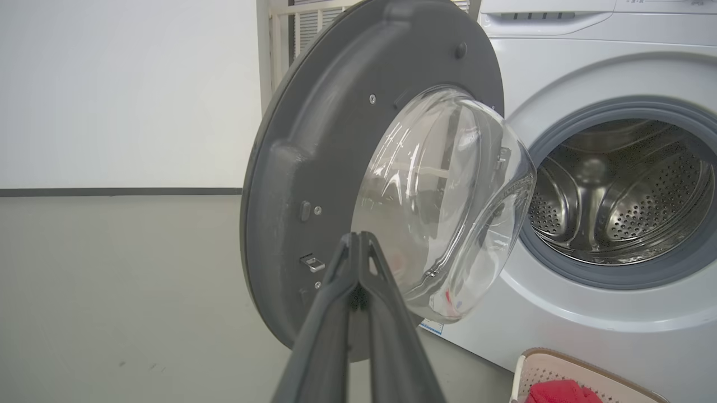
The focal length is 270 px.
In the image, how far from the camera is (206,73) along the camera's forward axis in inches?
59.62

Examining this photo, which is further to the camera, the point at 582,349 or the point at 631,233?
the point at 631,233

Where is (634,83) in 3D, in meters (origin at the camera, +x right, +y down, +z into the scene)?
(0.441, -0.219, 0.417)

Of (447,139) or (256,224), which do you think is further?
(447,139)

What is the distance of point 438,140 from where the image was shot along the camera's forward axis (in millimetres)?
266

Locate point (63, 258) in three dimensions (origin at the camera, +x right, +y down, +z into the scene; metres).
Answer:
(-1.129, 0.154, 0.968)

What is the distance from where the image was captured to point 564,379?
570mm

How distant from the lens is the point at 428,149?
261 mm

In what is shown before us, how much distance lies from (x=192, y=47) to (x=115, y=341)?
4.938ft

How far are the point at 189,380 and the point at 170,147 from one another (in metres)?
1.443

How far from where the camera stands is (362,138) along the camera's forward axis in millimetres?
242

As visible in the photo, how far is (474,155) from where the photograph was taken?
0.941 feet

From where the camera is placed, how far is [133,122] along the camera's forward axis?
58.15 inches

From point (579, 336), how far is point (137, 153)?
2.098m

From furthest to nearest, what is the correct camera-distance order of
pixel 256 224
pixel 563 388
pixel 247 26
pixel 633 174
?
1. pixel 247 26
2. pixel 633 174
3. pixel 563 388
4. pixel 256 224

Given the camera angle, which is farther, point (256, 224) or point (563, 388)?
point (563, 388)

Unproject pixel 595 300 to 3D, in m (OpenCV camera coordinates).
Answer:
(0.477, 0.170, 0.543)

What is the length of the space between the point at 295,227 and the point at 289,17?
2109 millimetres

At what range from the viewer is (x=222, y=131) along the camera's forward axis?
165.1 cm

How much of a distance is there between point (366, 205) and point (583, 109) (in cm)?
47.5

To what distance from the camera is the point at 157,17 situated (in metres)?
1.351

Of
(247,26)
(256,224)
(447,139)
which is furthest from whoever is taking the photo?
(247,26)

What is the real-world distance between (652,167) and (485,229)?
0.740m
